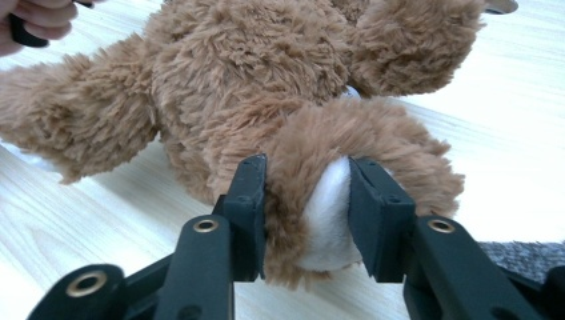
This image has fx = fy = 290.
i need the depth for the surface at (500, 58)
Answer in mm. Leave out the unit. 280
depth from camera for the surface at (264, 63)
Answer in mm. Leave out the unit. 167
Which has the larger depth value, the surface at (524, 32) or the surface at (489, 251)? surface at (524, 32)
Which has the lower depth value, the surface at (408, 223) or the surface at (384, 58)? surface at (408, 223)
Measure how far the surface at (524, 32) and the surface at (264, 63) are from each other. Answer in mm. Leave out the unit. 306
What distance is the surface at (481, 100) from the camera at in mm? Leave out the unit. 247
